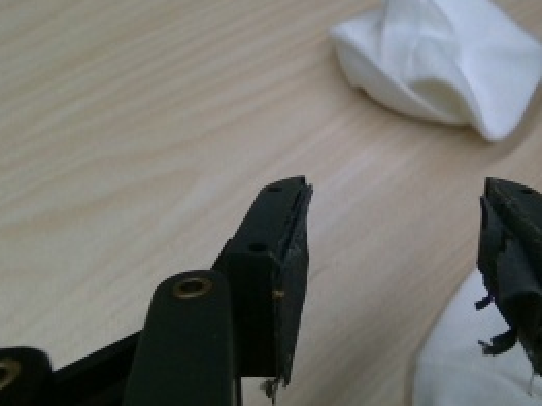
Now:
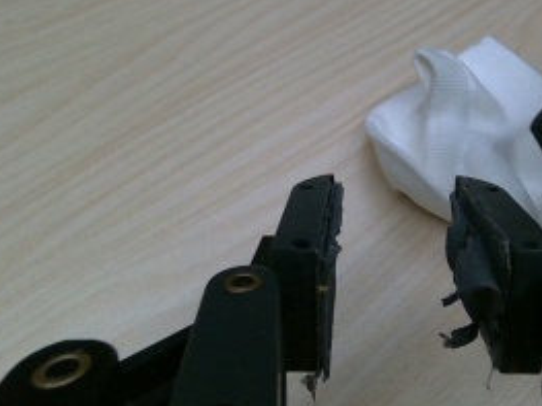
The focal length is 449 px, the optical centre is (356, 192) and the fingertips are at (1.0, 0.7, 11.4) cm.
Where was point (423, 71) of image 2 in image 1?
out of view
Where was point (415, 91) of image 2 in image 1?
[374, 12]
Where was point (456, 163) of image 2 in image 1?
[407, 57]
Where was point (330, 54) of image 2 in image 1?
out of view
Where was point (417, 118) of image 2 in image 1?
[375, 31]
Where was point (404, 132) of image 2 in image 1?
[364, 41]
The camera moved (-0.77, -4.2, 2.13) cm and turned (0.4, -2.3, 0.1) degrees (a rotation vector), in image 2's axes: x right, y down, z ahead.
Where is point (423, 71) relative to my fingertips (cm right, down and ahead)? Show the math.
Match in image 1: out of view, so can't triangulate
Depth by eye ≈ 17.3 cm
Right of the camera = (x − centre x) × depth ÷ focal length = (423 − 356) × 17.3 ÷ 449 = 2.6 cm
Down from the camera = (y − centre y) × depth ÷ focal length = (71 − 192) × 17.3 ÷ 449 = -4.7 cm
Offset = (right, down, depth) − fingertips = (2.6, -4.7, 17.3) − (1.0, 0.7, 11.4) = (1.6, -5.4, 5.9) cm
Between the fingers? no
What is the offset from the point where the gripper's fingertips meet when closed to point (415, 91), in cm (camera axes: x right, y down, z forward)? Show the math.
Match in image 1: (374, 12)
Lens distortion: small
With the camera's turn undone = (374, 12) rotated by (-0.4, 2.3, -0.1) degrees = (392, 15)
Shift in y = 15 − 91 = -76 px
Pixels from centre = 15 − 192 = -177 px
Depth = (focal length × move down − pixels from centre × move ahead) ÷ shift = (449 × (-4.2) − (-177) × 2.13) ÷ (-76) = (-1885.8 − (-377.01)) ÷ (-76) = -1508.79 ÷ (-76) = 19.9 cm
Right of the camera = (x − centre x) × depth ÷ focal length = (415 − 356) × 19.9 ÷ 449 = 2.6 cm
Down from the camera = (y − centre y) × depth ÷ focal length = (91 − 192) × 19.9 ÷ 449 = -4.5 cm
Offset = (right, down, depth) − fingertips = (2.6, -4.5, 19.9) − (1.0, 0.7, 11.4) = (1.6, -5.2, 8.5) cm
Between the fingers? no
